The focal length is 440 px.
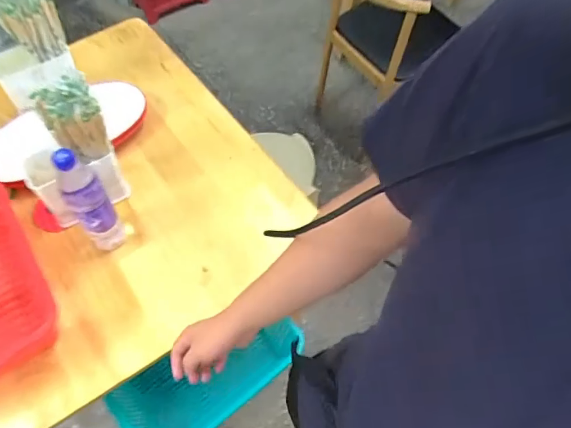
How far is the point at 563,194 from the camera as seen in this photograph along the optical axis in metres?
0.211

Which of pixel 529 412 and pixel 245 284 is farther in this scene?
pixel 245 284

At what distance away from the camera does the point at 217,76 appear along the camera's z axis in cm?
220.8

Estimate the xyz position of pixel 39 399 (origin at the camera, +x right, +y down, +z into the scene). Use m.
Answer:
(-0.374, 0.281, 0.601)

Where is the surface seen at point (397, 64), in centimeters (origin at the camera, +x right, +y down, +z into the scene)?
(33.7, -45.9, 149.1)

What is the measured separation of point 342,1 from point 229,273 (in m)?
1.292

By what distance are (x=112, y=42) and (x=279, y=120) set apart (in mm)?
968

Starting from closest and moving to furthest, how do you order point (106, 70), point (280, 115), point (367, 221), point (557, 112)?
point (557, 112) → point (367, 221) → point (106, 70) → point (280, 115)

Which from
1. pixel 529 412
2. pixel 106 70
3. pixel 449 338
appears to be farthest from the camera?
pixel 106 70

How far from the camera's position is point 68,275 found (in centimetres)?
69.5

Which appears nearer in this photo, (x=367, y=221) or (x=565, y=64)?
(x=565, y=64)

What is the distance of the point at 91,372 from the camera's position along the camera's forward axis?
2.091 feet

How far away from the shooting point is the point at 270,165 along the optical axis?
0.858 metres

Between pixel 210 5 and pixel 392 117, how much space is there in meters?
2.258

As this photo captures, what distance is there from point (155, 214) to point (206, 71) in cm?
152.0

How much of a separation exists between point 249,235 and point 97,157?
29.2cm

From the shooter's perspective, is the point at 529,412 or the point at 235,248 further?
the point at 235,248

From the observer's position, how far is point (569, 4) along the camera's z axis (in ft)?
0.718

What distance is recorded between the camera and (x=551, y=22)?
222 mm

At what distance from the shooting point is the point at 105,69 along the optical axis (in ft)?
3.220

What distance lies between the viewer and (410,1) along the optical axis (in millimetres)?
1271

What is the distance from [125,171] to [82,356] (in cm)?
35.4

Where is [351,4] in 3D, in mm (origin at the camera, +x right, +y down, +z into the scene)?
(224, -746, 1722)
